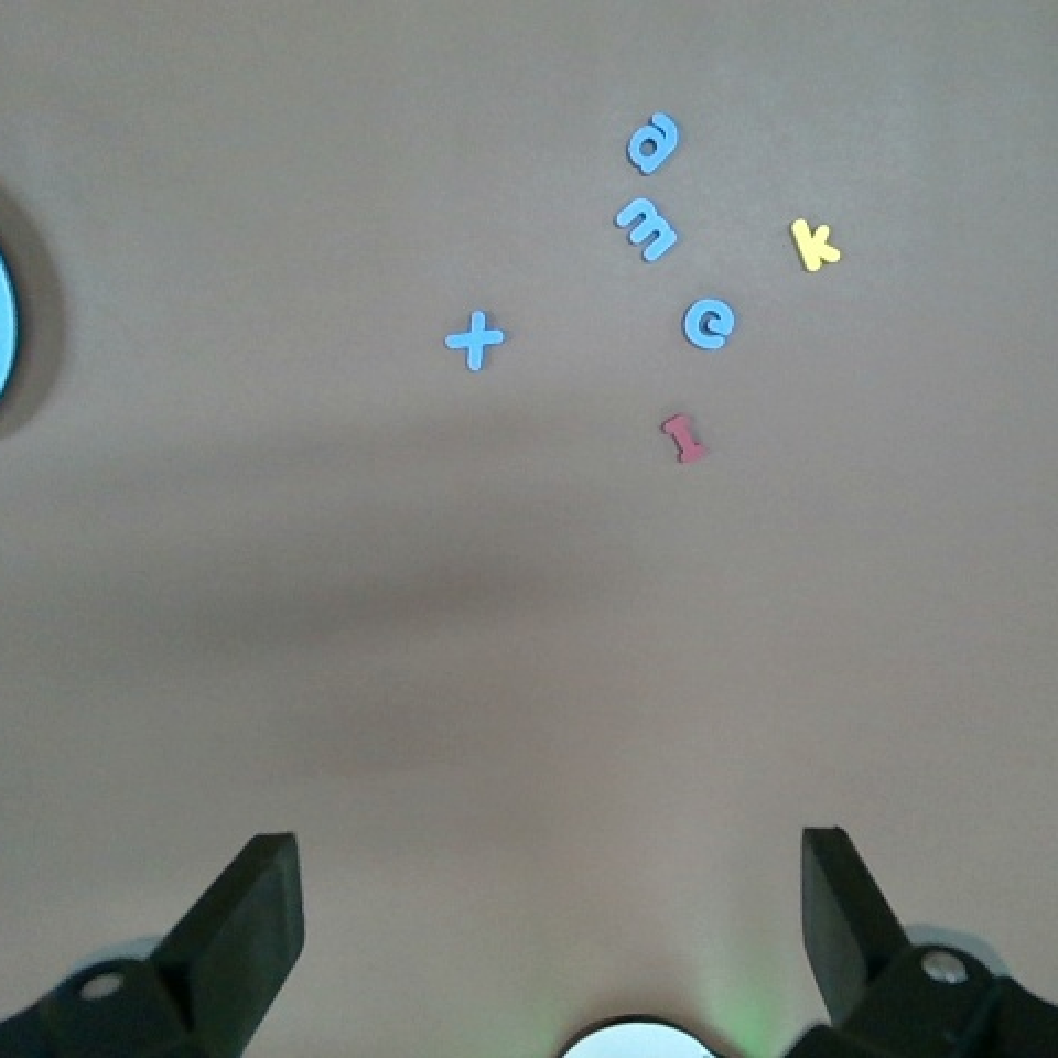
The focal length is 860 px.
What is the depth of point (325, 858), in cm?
65.6
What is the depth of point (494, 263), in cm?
54.9
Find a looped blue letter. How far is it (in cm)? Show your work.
Position in the image: (660, 133)
Opposite edges: (632, 163), (673, 122)
Span in pixels = sqrt((673 - 632)^2 + (163 - 122)^2) = 58 px
True span ≈ 3.5 cm
Distance from the camera = focal length * true span / span in pixels = 860 * 3.5 / 58 = 51.9 cm
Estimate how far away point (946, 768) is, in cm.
65.1
